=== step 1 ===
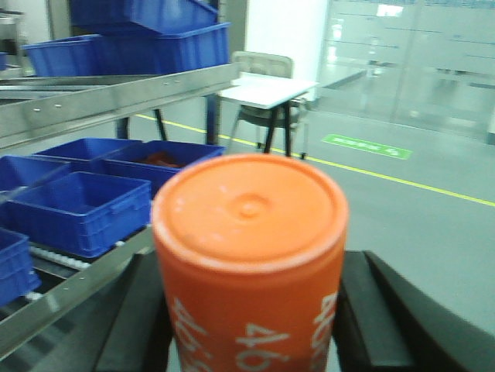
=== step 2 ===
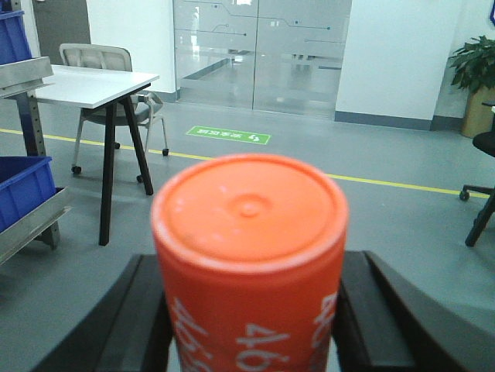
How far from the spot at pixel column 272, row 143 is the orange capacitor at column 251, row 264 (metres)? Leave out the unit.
3.28

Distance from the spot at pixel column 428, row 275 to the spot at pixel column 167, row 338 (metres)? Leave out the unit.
1.96

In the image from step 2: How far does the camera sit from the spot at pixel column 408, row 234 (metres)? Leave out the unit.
2.11

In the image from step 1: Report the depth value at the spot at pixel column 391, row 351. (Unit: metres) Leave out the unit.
0.08

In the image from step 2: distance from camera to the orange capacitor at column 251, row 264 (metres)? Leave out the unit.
0.07

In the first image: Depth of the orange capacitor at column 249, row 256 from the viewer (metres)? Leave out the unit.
0.07

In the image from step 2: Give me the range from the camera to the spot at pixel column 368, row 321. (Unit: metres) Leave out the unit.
0.08

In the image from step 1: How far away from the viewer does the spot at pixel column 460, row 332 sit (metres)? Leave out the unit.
0.07

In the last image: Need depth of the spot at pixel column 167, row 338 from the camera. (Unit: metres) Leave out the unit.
0.09

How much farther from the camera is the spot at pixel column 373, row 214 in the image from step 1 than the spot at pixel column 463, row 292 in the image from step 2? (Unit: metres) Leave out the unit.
1.44

